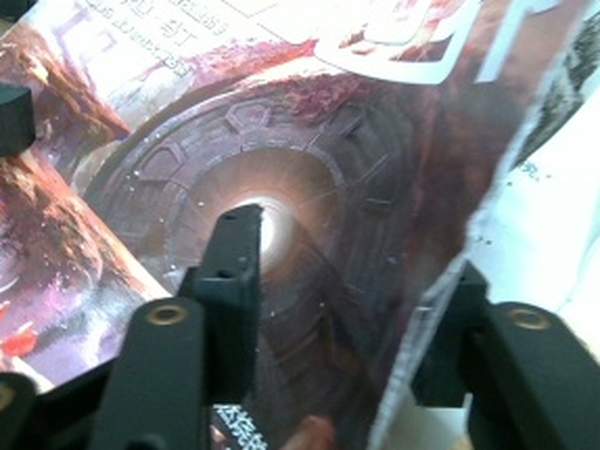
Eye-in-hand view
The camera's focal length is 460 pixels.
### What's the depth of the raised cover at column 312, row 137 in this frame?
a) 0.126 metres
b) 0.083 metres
a

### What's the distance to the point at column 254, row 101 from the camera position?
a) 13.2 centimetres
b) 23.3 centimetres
a

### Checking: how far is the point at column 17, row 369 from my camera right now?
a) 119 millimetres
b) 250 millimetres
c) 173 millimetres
a

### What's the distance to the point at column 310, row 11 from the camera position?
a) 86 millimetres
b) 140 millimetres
b

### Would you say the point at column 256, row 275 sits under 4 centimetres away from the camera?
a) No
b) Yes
a

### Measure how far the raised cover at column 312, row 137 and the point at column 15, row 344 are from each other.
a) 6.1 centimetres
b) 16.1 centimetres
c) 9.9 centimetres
c

